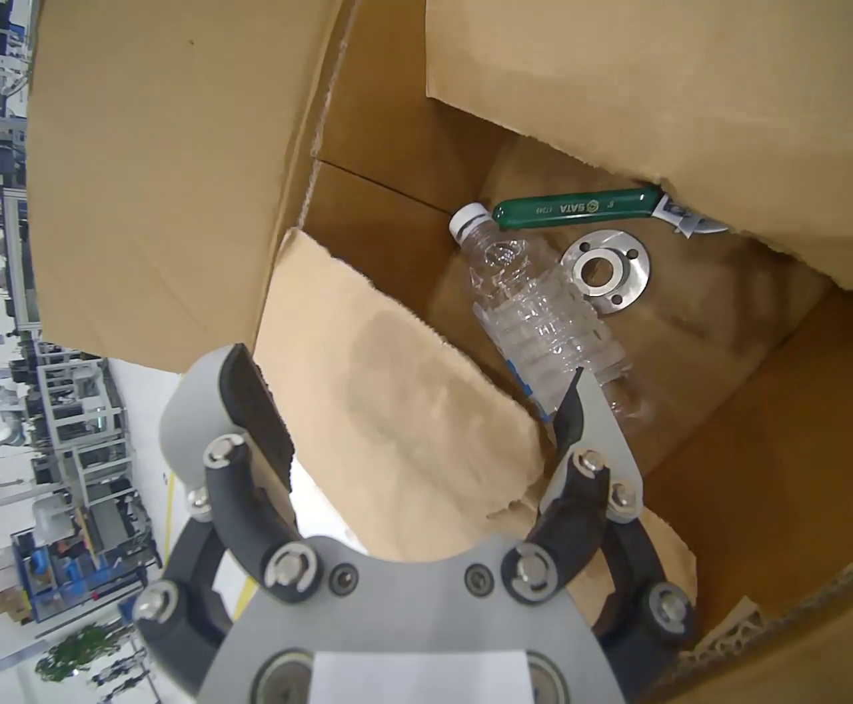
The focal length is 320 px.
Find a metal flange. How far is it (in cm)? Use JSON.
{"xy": [604, 269], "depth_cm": 21.7}
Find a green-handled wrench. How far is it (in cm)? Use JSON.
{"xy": [574, 207], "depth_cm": 21.3}
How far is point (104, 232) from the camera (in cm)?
16.0
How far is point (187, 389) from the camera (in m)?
0.090
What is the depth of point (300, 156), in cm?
17.0
